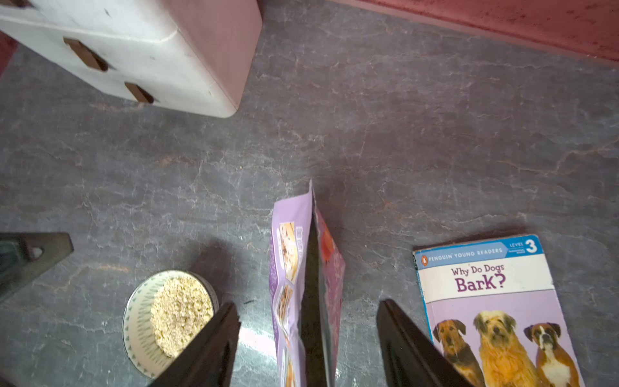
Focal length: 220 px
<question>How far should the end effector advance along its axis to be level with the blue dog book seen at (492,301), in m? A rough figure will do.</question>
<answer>0.13 m</answer>
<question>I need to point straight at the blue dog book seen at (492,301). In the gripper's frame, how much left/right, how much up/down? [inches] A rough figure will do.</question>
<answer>9 in to the right and 6 in down</answer>
